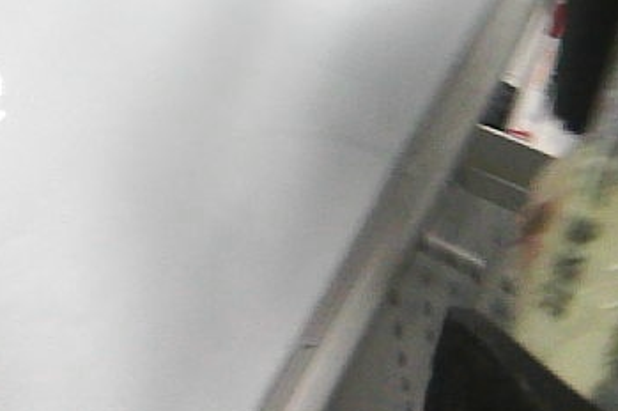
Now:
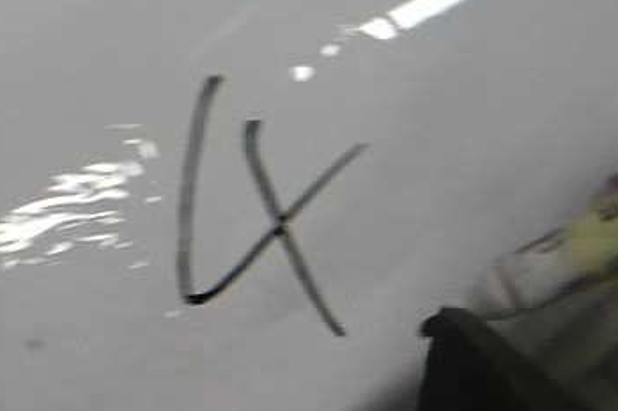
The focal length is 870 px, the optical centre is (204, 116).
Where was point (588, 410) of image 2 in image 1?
on the gripper
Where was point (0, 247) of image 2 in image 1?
out of view
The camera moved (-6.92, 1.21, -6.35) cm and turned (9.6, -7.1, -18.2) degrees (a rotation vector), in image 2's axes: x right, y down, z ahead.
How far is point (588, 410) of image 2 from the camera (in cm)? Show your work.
Same point in image 1: it moves with the camera, so can't triangulate
Estimated depth: about 8.8 cm
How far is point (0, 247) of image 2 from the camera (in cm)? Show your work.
Same point in image 1: out of view, so can't triangulate
Estimated depth: about 22.7 cm
